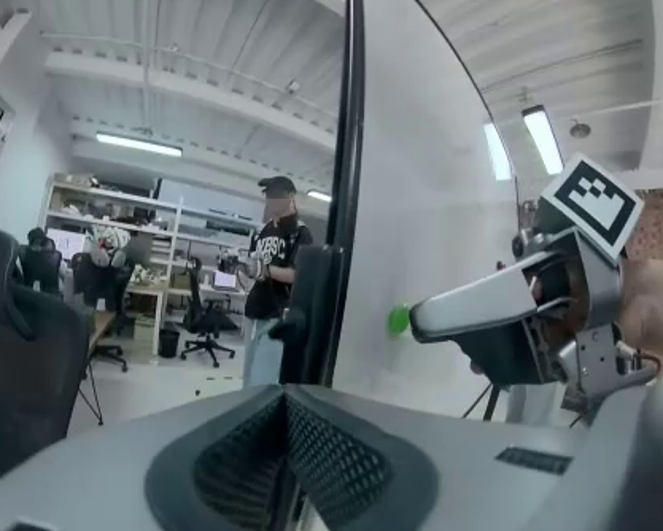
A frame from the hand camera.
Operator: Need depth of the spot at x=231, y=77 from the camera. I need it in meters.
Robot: 1.938 m
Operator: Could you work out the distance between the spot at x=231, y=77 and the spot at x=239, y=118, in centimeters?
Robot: 77.2 cm
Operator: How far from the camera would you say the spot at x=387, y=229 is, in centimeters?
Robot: 24.0 cm
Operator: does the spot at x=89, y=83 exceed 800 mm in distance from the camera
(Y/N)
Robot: Y
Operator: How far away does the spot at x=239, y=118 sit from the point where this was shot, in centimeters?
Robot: 268.5 cm
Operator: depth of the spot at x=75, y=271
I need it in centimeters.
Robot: 120.3 cm
